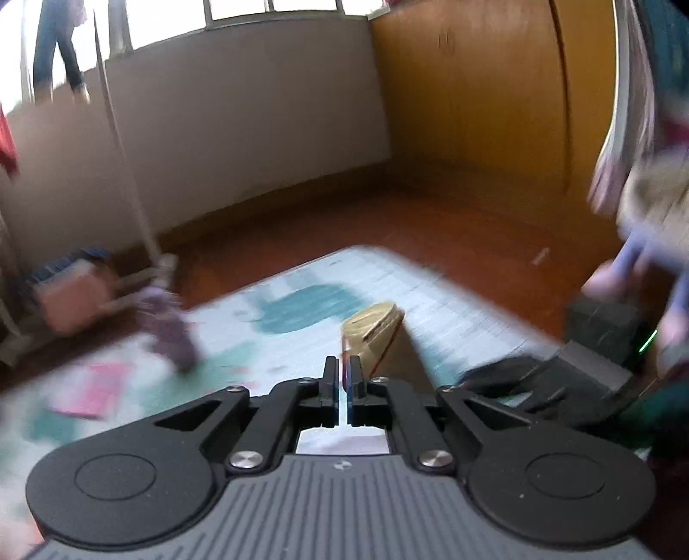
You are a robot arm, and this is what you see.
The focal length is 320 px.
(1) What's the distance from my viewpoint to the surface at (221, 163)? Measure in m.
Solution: Around 1.348 metres
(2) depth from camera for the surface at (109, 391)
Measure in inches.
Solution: Around 24.0 inches
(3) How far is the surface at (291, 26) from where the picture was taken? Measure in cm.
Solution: Around 120.3 centimetres
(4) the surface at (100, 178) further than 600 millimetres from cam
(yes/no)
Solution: Yes
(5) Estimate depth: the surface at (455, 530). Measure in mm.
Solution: Around 39 millimetres
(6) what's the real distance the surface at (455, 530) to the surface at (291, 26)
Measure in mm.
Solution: Around 1815 millimetres
